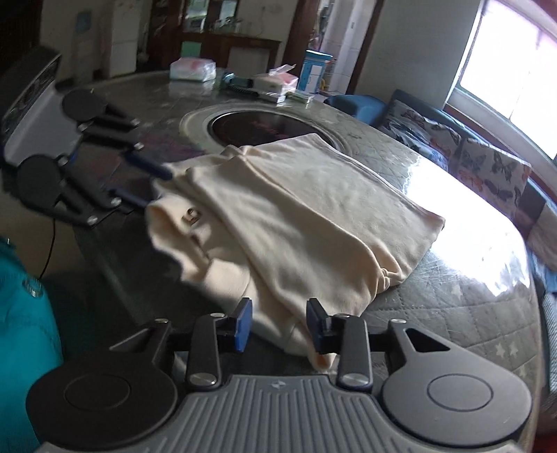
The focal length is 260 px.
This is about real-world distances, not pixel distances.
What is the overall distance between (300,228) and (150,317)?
161 millimetres

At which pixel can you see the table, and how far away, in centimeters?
(453,314), 24.7 centimeters

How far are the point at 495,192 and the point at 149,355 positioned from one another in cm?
220.4

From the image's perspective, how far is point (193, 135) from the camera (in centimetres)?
39.7

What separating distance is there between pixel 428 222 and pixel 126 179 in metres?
0.431

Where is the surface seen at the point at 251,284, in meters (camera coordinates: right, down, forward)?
(-0.021, 0.035, 0.205)

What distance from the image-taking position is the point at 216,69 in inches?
32.93

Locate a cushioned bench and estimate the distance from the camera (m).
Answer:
[487,167], 1.435 m

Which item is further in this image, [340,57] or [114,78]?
[340,57]

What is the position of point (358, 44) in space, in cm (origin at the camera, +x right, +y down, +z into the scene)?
(143.5, -353.8, 351.8)

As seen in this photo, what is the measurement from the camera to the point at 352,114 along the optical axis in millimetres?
1410

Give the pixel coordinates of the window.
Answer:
(515, 63)

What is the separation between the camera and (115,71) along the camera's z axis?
2.991 meters

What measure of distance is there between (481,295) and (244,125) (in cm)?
50.1

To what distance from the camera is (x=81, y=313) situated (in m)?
0.164

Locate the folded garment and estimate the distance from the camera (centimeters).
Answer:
(296, 223), 25.9 centimeters

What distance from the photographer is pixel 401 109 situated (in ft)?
5.601

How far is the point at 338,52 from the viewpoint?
3.622 meters

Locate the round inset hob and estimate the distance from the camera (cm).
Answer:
[258,127], 47.4 cm

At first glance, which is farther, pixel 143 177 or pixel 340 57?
pixel 340 57

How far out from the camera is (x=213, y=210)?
0.248 m

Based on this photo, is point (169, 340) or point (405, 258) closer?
point (169, 340)
